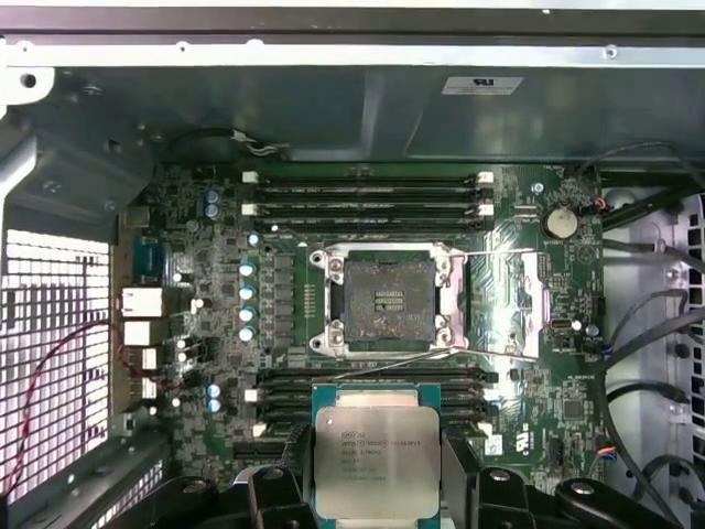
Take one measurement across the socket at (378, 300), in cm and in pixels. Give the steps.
Physical size: about 8.5 cm
Opposite edges: (325, 300), (457, 300)
Apparent size = 457 - 325 = 132 px
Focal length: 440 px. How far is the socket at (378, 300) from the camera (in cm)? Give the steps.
Depth = focal length * physical size / apparent size = 440 * 8.5 / 132 = 28.3 cm
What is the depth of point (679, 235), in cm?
30.3
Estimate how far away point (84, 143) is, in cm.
17.8
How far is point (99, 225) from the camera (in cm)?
23.7
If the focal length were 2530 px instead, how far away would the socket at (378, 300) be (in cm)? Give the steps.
Depth = focal length * physical size / apparent size = 2530 * 8.5 / 132 = 162.9 cm
